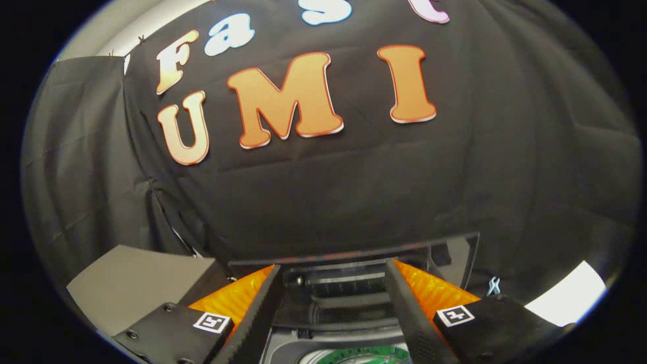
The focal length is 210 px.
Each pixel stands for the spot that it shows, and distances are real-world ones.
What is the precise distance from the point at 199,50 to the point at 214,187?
2.403ft

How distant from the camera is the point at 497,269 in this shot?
0.761 m

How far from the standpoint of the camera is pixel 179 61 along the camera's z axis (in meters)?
0.687

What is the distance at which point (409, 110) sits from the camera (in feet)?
2.061

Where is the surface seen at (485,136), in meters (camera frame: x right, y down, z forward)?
(0.587, -0.190, 0.603)

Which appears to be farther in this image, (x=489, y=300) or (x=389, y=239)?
(x=389, y=239)

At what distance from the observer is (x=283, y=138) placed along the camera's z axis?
28.38 inches

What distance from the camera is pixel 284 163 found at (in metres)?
0.753

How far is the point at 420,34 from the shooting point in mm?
535

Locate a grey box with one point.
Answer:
[132, 281]

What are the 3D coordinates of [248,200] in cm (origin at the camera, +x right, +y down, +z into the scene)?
(-30.4, 8.5, 83.1)

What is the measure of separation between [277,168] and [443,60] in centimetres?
75.7

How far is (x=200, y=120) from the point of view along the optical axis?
0.750 metres

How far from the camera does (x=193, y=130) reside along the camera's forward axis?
0.773 m

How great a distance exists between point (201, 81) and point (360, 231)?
3.160ft

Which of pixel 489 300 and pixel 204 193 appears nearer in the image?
pixel 489 300

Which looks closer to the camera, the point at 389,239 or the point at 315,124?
the point at 315,124

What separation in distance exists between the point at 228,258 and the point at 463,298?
122.6 cm
